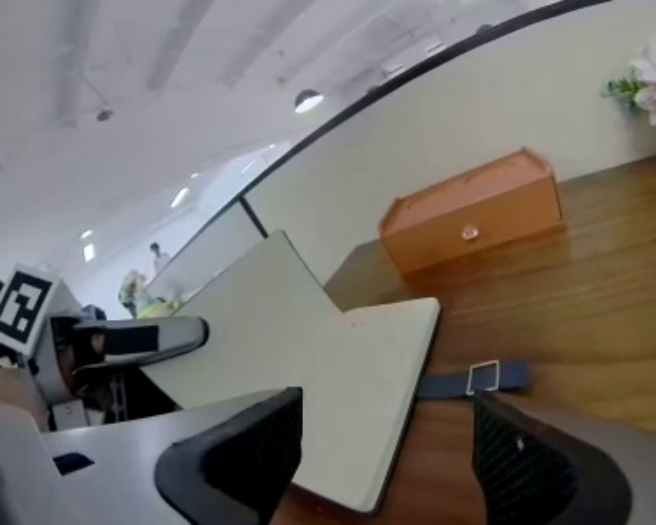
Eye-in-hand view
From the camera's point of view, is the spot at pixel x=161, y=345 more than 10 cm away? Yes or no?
Yes.

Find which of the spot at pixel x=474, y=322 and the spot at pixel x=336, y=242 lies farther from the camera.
The spot at pixel x=336, y=242.

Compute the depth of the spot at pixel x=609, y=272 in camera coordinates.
About 14.7 cm.

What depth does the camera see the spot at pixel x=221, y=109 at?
About 408.0 cm.

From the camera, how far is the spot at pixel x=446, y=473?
About 12.3 cm.

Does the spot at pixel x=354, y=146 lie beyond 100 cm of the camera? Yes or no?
No.

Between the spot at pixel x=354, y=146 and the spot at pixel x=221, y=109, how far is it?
About 466.9 cm.

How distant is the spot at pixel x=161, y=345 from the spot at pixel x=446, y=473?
About 19.7 cm.

